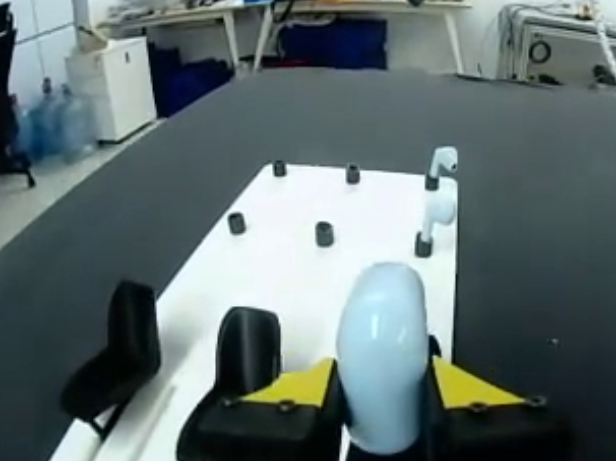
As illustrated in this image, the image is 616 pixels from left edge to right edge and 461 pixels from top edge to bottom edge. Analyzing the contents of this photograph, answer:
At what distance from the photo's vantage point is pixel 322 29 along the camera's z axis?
2.554m

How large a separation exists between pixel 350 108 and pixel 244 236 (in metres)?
0.282

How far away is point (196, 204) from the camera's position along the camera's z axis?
1.099 feet

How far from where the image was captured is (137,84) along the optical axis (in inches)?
101.96

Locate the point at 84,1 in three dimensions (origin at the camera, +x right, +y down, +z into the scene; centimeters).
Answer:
(-187.6, -173.0, 272.6)

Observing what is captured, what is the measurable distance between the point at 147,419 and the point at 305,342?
0.085 meters

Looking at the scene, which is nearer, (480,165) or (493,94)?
(480,165)

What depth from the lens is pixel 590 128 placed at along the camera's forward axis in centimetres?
42.3

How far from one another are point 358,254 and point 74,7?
3657 mm

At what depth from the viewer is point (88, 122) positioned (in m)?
2.435

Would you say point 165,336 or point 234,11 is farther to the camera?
point 234,11

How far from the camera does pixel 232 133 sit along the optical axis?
1.513 ft

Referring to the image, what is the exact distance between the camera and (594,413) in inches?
5.94

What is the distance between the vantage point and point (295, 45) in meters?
2.643

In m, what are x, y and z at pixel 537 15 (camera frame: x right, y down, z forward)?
(1.154, -1.124, 1.785)

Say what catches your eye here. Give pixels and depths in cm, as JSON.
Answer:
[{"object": "white board", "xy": [322, 269], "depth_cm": 24.7}]

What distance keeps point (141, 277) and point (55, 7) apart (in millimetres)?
3430

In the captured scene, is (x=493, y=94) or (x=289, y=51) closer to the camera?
(x=493, y=94)
